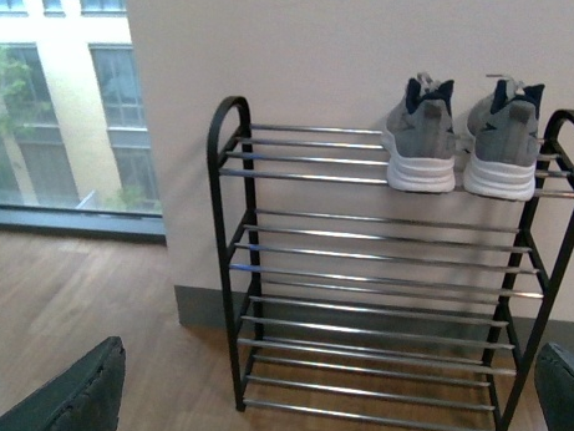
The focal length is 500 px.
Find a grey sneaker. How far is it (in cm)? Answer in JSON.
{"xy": [418, 138], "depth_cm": 62.3}
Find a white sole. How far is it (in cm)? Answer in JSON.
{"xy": [487, 178], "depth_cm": 61.2}
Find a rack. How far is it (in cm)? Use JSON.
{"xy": [366, 318], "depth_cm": 98.8}
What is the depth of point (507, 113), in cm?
58.5
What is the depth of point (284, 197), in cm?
87.4
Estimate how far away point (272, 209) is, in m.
0.891
